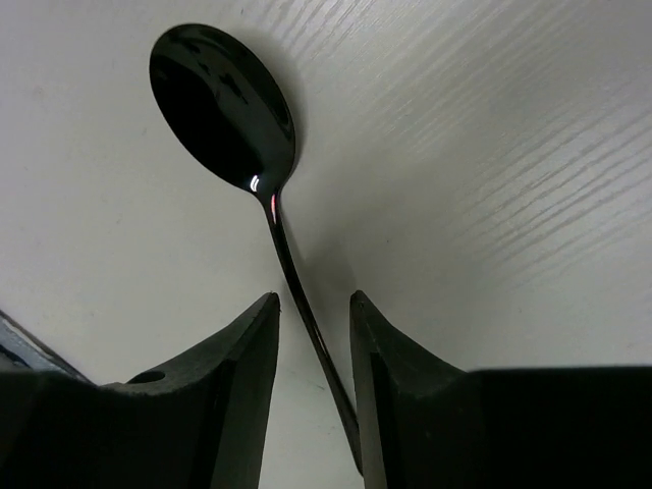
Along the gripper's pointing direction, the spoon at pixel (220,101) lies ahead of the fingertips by 1.0 in.
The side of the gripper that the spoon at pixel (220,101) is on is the left.
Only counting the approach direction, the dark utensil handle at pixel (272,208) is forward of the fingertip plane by 0.8 in.
